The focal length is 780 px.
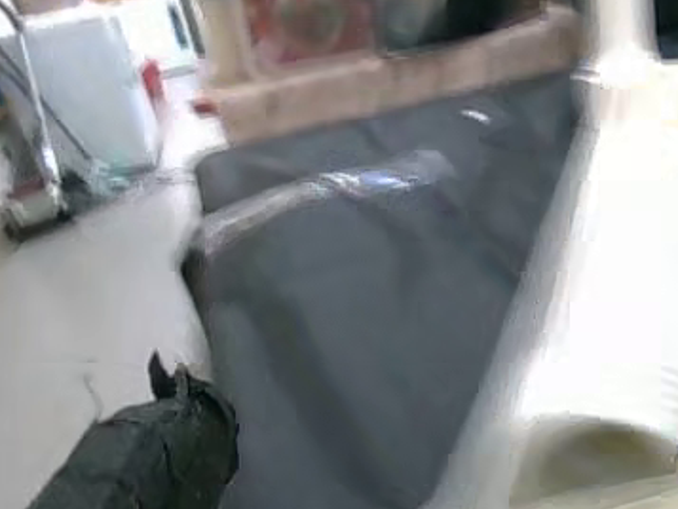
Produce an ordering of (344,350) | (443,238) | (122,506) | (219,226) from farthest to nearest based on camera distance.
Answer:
(219,226), (443,238), (344,350), (122,506)

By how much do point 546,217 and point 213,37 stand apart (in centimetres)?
76.8

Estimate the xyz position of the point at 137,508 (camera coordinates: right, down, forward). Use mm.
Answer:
(-19, 24, 74)

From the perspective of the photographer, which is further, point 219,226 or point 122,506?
point 219,226

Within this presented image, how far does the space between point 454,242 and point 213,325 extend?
4.94 inches

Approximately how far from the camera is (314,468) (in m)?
0.245

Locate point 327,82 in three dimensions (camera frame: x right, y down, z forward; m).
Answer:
(-0.011, -0.219, 1.040)

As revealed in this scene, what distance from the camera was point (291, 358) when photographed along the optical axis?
31.9 centimetres

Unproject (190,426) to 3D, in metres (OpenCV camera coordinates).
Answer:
(-0.017, 0.020, 0.091)

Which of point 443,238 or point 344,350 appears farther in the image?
point 443,238

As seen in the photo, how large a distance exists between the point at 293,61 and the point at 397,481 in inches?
34.92

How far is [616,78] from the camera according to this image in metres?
0.477

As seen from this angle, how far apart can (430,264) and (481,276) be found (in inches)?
1.26

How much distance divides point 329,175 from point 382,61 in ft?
1.740

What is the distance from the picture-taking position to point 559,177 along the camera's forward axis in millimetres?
450

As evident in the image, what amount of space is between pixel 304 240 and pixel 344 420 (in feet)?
0.620

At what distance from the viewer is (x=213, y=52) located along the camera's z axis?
107.8 cm

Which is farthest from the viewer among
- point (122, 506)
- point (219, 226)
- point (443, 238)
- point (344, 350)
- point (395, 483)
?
point (219, 226)

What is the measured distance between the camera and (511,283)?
1.098 feet

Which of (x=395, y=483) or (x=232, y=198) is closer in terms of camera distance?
(x=395, y=483)

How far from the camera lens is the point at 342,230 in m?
0.444

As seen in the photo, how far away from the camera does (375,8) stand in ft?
3.393

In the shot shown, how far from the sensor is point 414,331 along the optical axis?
0.315m
